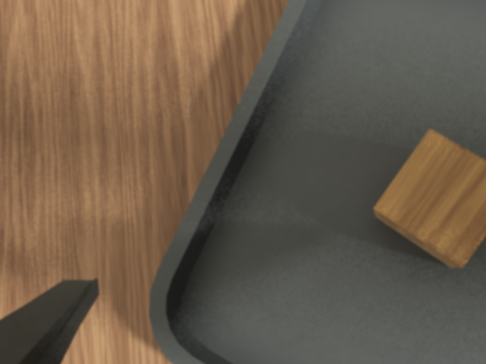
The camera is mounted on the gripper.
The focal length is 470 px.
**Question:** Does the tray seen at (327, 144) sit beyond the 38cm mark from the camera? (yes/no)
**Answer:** no

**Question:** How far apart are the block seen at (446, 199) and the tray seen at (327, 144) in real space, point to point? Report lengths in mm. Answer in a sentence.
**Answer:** Between the block seen at (446, 199) and the tray seen at (327, 144), the distance is 53mm.

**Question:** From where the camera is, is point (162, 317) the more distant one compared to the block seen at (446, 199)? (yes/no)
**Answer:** yes

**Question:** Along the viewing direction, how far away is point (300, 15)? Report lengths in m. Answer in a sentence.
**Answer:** Point (300, 15) has a depth from the camera of 0.168m.

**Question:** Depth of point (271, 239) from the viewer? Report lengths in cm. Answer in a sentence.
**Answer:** From the viewpoint of this photo, point (271, 239) is 17.1cm away.

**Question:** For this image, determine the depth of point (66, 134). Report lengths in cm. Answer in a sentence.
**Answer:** The z-distance from the camera to point (66, 134) is 20.9cm.

